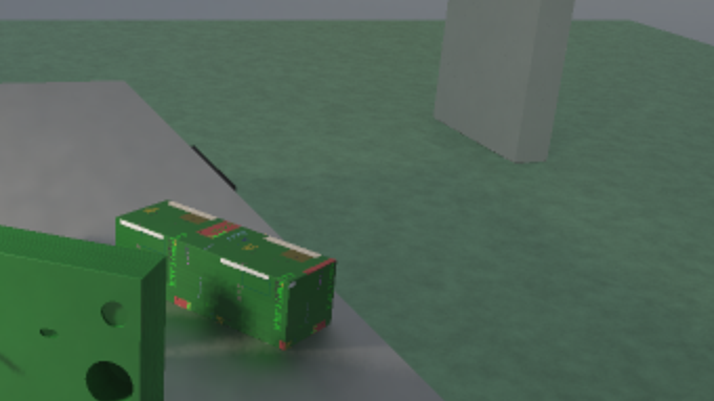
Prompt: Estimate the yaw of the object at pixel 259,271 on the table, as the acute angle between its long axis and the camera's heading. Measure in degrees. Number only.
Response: 58

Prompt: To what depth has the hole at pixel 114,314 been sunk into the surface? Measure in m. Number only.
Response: 0.003

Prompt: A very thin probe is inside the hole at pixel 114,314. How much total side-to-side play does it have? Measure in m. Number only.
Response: 0.020

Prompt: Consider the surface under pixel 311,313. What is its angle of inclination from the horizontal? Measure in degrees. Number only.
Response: 90

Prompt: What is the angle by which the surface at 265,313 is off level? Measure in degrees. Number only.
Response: 90

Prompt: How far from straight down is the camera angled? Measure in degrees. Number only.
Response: 70

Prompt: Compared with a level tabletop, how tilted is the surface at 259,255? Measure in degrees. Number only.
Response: 0

